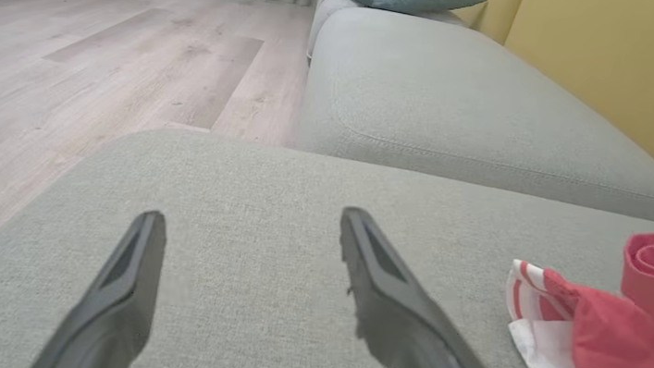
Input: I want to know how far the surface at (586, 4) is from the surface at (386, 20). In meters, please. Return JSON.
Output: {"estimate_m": 0.49}
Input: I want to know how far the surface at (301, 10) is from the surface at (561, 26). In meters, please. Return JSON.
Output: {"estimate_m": 2.39}
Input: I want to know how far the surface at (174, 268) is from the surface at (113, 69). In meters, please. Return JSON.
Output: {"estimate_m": 1.53}
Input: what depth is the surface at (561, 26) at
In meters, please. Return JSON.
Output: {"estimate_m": 1.30}
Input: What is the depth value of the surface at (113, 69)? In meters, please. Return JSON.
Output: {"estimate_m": 1.57}
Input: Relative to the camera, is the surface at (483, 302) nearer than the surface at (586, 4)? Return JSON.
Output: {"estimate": true}
